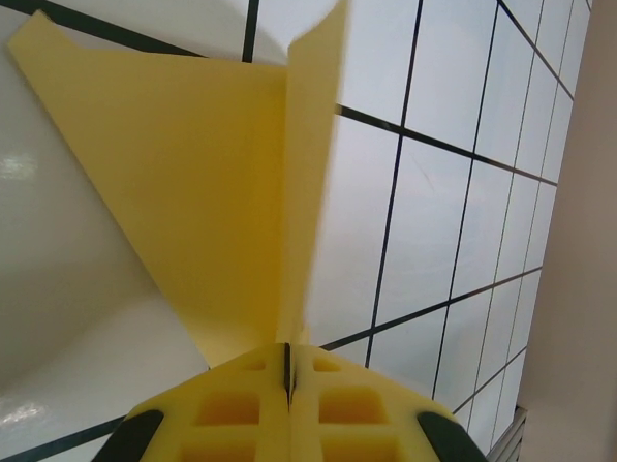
In the wrist camera image, does the gripper need to move up or down to point straight at the folded yellow paper seen at (193,173)? Return JSON.
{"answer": "up"}
If you want to line up with the folded yellow paper seen at (193,173), is it a left or a right move? Return JSON.
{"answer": "left"}
How much does the wrist need to advance for the fingertips to be even with the folded yellow paper seen at (193,173)? I need it in centimetres. Roughly is fine. Return JSON.
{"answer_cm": 4}
